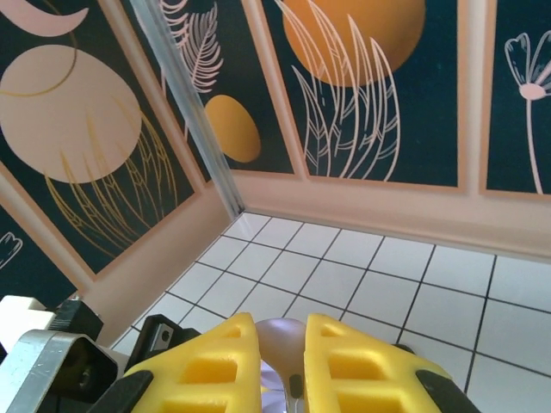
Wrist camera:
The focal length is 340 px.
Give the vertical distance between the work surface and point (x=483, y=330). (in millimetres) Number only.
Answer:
0
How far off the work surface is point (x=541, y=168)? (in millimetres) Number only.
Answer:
157
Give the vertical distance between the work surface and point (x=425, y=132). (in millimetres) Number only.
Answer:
218
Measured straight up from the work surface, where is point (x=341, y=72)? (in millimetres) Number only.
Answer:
333
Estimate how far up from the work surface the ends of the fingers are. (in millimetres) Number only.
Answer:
418
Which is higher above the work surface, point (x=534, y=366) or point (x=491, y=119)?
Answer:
point (x=491, y=119)
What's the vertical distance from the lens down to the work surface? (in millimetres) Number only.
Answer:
496
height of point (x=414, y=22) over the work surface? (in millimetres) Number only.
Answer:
388
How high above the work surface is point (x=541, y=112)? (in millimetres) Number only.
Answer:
245
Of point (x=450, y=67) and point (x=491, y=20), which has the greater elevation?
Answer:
point (x=491, y=20)
